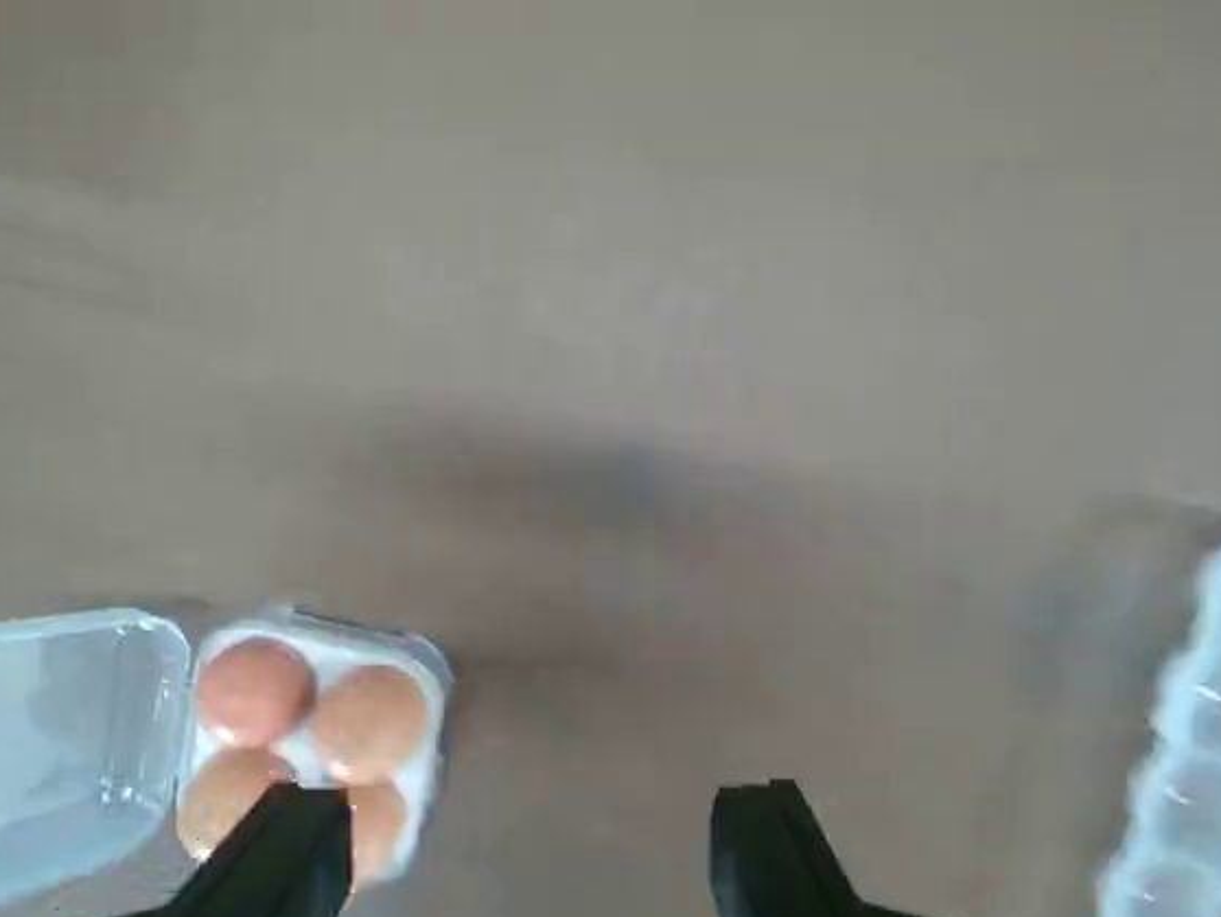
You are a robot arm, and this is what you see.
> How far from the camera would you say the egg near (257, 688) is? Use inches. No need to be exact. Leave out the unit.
13
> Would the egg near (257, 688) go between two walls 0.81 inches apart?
no
